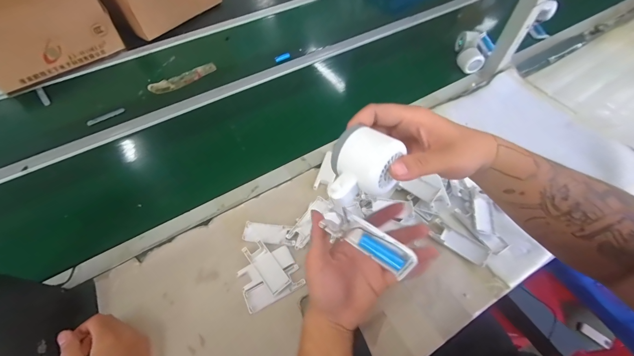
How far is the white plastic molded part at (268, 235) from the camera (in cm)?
52.6
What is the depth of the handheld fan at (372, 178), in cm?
27.4
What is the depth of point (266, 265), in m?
0.479
